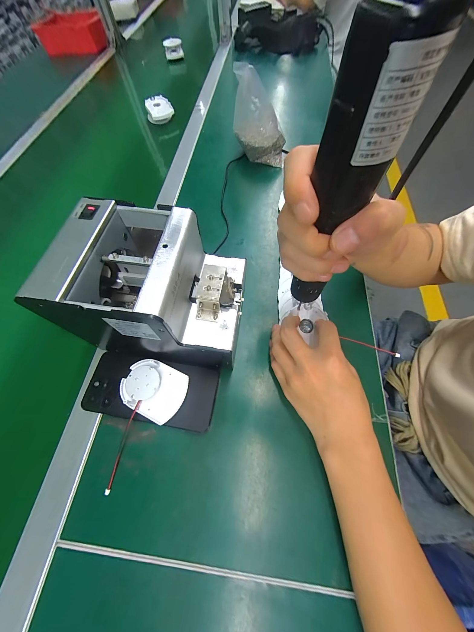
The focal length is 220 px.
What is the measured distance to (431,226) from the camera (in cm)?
29.4

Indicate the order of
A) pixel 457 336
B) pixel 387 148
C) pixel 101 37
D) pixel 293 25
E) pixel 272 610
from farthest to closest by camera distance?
pixel 101 37
pixel 293 25
pixel 457 336
pixel 272 610
pixel 387 148

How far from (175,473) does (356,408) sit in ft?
0.667

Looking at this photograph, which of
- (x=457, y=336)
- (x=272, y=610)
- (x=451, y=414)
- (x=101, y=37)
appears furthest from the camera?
(x=101, y=37)

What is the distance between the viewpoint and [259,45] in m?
0.725

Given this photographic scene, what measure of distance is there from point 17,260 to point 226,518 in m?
2.243

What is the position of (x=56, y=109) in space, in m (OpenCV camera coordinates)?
(-0.541, -0.618, 0.660)

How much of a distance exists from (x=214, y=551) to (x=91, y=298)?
0.272 meters

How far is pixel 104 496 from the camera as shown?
23.6 centimetres

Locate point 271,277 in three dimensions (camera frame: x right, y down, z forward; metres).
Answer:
(0.055, -0.062, 0.355)

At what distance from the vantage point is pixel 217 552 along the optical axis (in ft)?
0.708

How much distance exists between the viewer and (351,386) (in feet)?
0.710

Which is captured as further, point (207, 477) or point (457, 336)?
point (457, 336)

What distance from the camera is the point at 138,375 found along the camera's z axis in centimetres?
26.2

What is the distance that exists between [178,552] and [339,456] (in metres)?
0.183

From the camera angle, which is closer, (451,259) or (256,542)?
(256,542)

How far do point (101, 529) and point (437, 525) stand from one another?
42.3cm

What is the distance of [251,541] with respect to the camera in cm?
21.8

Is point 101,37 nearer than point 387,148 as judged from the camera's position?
No

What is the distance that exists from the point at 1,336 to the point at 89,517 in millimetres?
2057

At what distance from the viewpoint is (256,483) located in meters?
0.239

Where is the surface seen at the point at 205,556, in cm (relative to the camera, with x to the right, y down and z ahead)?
(-3.1, 23.4, 21.5)

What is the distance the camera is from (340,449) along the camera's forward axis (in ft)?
0.692
